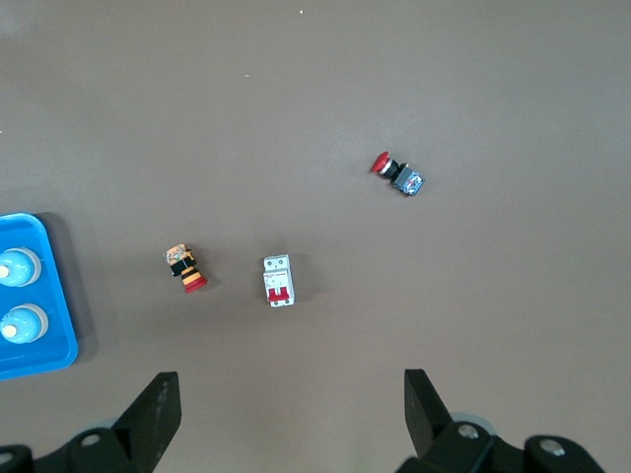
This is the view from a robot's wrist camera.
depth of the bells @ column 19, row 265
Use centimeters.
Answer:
59.8 cm.
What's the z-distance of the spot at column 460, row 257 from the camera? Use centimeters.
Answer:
63.2 cm.
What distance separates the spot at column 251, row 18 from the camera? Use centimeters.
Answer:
58.5 cm.
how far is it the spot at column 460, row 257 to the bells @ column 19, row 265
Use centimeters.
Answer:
71.1 cm.
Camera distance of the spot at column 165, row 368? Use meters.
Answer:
0.657 m.
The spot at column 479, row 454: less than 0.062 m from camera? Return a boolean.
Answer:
False
